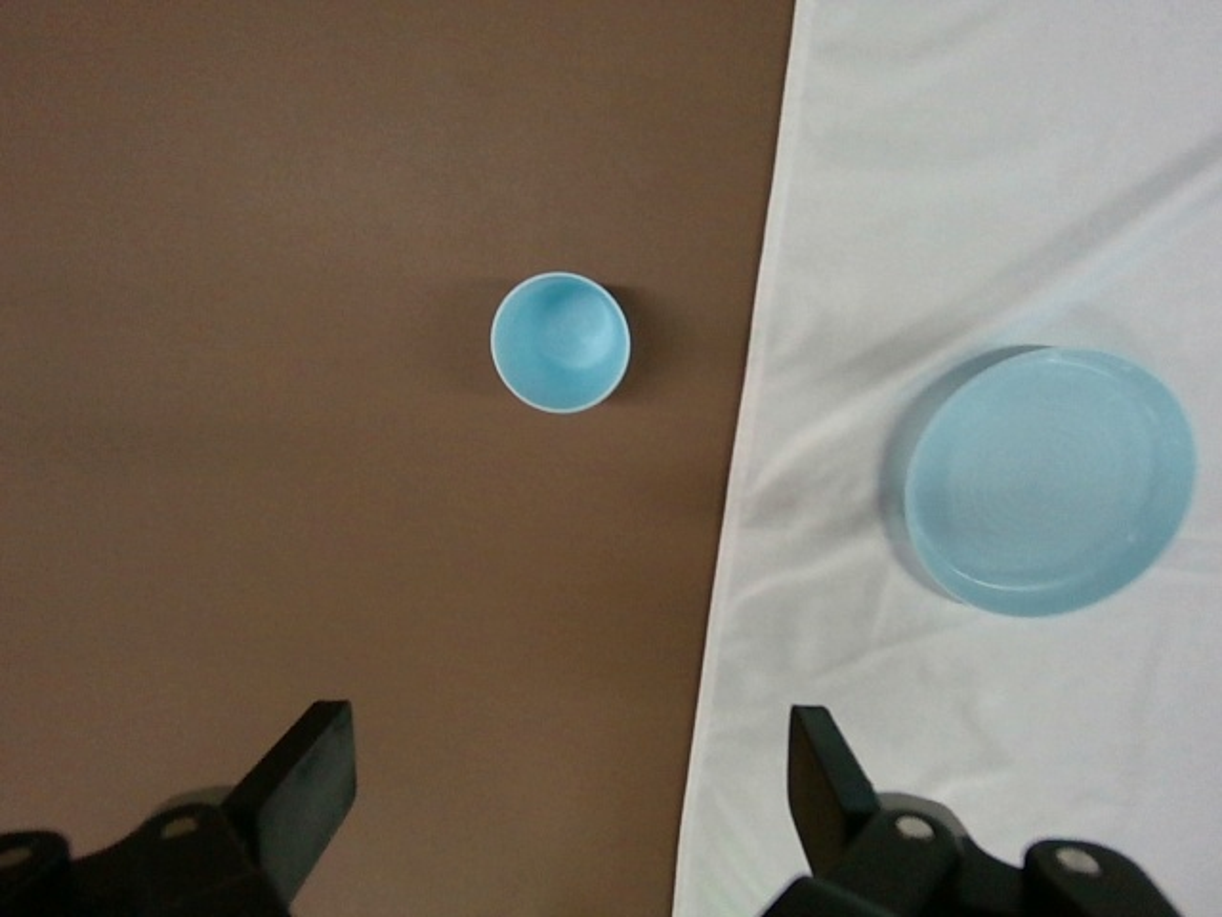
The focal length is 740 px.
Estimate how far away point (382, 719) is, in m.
0.576
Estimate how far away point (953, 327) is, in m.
0.477
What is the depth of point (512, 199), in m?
0.469
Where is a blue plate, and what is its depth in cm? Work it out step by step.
Location: (1045, 478)
Edges: (1041, 346), (1041, 616)
Size in the image = 616 − 346 = 270 px
True size ≈ 18.8 cm
Distance from the camera = focal length × true size ÷ size in the image = 740 × 18.8 ÷ 270 = 51.5 cm
